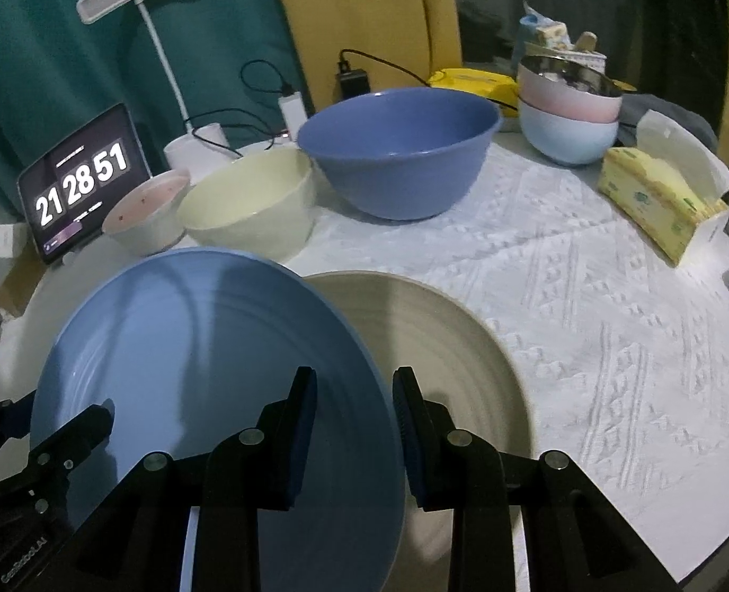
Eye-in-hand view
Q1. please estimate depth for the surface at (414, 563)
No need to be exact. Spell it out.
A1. Eleven centimetres

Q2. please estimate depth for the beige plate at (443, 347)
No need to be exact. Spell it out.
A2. Seventeen centimetres

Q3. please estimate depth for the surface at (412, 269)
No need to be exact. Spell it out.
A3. Twenty-three centimetres

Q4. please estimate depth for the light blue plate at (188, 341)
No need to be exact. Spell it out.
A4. Fourteen centimetres

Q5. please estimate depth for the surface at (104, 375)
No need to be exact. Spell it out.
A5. Thirteen centimetres

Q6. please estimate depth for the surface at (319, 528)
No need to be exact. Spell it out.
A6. Nine centimetres

